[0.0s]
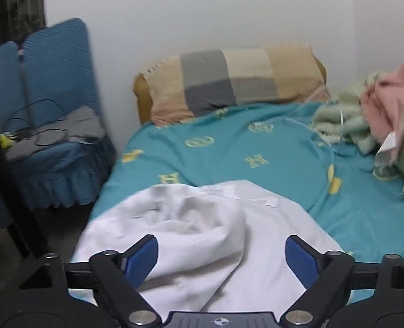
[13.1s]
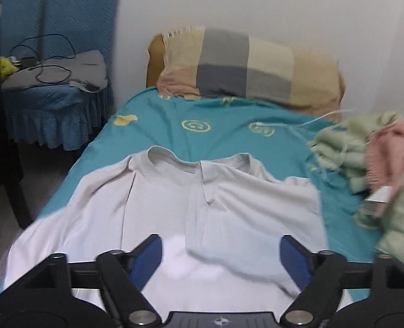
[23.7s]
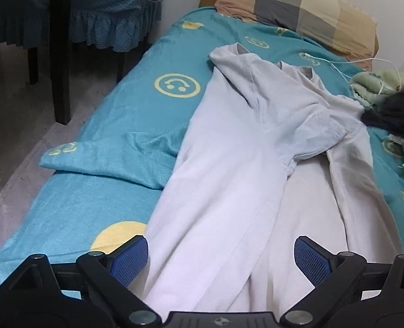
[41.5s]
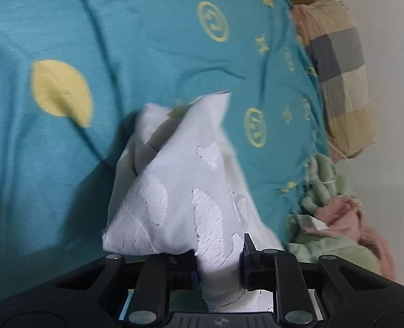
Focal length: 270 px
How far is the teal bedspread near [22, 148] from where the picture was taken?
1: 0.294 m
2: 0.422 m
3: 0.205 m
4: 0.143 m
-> 4
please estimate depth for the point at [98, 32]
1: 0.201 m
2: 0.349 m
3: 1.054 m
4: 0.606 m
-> 1
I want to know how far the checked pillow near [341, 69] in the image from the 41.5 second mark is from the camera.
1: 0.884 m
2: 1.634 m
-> 1
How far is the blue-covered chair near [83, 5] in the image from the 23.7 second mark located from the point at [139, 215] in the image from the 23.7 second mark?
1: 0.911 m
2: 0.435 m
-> 1
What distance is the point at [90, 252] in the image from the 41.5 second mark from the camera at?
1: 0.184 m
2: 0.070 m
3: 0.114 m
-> 1
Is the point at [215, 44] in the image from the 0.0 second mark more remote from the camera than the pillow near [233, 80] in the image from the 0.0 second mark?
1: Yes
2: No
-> 1
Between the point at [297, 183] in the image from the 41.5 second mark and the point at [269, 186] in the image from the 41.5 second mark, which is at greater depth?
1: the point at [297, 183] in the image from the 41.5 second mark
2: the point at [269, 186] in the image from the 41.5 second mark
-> 1
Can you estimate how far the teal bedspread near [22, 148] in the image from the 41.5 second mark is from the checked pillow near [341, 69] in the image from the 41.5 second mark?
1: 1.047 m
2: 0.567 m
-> 1
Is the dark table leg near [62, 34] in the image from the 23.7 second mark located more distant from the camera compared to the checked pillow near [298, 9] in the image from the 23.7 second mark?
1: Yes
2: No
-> 2
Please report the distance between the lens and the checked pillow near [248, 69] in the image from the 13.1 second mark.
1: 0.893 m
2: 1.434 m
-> 1
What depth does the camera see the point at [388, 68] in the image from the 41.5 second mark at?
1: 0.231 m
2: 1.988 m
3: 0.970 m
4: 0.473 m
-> 3
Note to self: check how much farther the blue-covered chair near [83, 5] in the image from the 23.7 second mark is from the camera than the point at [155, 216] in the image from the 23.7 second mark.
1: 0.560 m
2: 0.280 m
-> 1
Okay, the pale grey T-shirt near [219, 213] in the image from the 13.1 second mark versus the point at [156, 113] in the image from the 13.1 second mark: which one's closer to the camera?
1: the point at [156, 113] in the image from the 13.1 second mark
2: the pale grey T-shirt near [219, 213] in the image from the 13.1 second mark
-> 2
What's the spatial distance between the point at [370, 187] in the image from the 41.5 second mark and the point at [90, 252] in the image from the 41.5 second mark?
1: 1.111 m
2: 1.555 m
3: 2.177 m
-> 2
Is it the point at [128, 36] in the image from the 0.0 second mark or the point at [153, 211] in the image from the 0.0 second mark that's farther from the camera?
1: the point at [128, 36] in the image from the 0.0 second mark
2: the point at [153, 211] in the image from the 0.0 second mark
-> 1
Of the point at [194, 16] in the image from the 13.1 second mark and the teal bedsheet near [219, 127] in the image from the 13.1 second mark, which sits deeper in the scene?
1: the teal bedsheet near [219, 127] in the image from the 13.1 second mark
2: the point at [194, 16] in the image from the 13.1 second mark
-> 2
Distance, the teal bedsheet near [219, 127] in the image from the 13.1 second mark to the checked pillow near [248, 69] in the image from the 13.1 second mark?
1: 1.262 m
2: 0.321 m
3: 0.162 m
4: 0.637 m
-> 2
